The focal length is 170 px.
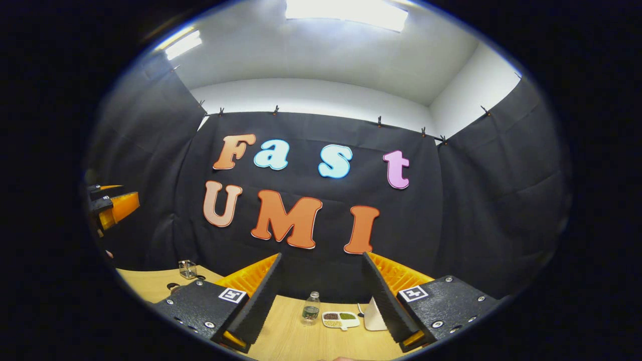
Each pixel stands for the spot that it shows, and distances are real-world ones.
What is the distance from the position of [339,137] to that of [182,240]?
4.108ft

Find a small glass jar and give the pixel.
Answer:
[187,268]

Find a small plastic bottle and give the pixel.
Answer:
[311, 308]

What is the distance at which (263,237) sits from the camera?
0.781m

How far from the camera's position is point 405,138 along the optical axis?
0.889 metres

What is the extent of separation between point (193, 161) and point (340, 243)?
1143 mm

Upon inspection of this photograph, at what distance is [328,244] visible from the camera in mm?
770

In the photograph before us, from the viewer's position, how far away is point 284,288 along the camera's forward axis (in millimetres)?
712

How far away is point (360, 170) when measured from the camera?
84.7 cm

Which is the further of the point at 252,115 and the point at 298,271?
the point at 252,115

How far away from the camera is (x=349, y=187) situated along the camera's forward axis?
819 millimetres

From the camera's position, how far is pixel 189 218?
2.628 ft

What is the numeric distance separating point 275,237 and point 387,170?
0.708 m

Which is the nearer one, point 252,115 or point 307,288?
point 307,288

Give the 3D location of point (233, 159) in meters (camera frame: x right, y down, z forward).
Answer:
(-0.522, -0.255, 0.905)

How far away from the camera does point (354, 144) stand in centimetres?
88.7

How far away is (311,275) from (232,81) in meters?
3.161

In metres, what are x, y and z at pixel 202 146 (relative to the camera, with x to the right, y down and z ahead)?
(-0.855, -0.414, 0.951)
